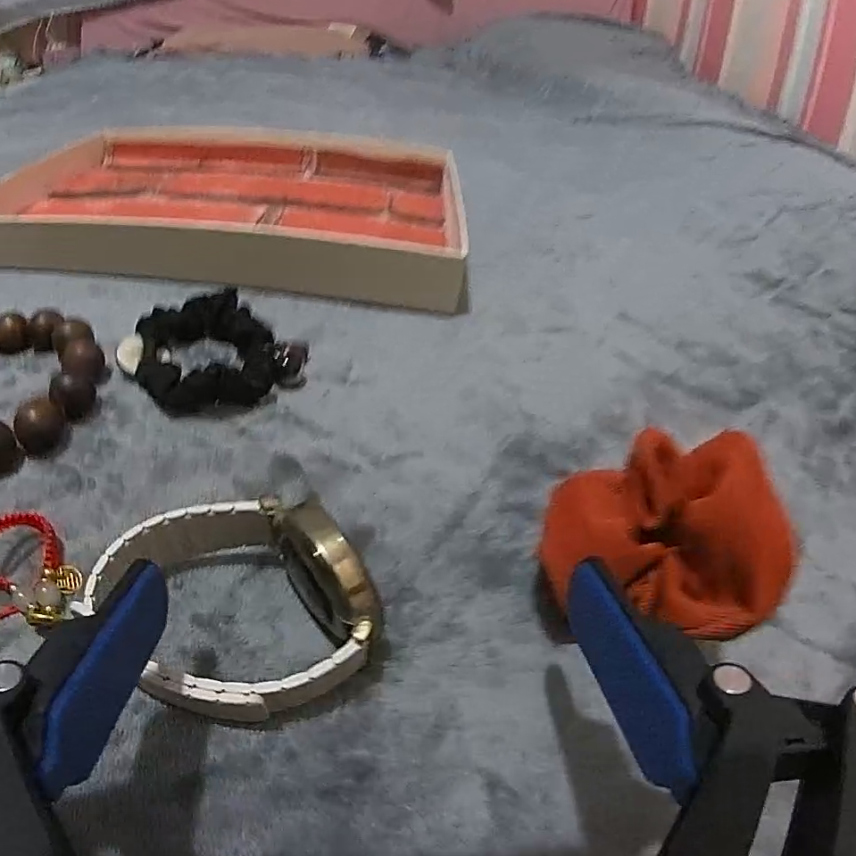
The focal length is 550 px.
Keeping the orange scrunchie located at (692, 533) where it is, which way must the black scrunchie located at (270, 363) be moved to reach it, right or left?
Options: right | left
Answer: right
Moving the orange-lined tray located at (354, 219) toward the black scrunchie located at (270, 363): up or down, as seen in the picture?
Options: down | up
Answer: down
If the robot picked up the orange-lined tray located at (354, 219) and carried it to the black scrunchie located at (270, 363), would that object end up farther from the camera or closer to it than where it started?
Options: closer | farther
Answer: closer
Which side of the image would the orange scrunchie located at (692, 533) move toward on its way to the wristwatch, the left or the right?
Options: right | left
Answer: left
